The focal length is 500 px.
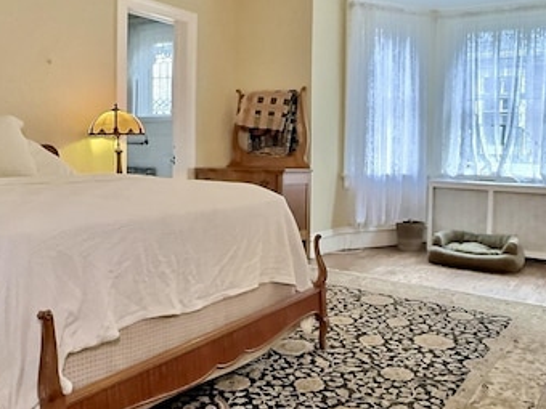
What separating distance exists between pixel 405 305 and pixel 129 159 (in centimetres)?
450

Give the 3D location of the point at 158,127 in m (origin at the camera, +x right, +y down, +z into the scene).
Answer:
(-1.39, -0.97, 6.38)

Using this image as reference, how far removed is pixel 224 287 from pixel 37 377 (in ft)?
2.45

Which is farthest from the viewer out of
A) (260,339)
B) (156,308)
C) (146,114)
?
(146,114)

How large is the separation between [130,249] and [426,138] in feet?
13.9

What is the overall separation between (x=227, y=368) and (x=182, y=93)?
10.5 ft

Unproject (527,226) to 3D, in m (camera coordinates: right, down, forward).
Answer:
(2.44, 0.21, 4.59)

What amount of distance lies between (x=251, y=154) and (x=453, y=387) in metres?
3.21

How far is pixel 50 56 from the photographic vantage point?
369 cm

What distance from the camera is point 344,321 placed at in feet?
9.67

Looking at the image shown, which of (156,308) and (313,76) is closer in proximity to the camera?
(156,308)

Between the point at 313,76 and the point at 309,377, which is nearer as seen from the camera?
the point at 309,377

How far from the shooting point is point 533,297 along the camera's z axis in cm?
340

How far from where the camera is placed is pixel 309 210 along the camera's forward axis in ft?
15.3

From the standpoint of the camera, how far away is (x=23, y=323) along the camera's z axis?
1.42 metres

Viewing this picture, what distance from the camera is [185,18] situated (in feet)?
14.9

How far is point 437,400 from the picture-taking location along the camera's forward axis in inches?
79.9

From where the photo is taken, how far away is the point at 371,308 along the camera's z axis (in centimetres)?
317

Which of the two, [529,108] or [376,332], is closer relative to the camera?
[376,332]

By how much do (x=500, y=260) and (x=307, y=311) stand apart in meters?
2.33

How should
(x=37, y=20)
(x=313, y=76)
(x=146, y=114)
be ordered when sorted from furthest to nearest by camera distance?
(x=146, y=114) > (x=313, y=76) > (x=37, y=20)

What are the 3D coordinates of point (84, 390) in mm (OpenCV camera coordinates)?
(-525, 524, 1523)

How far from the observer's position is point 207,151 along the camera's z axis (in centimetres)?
490
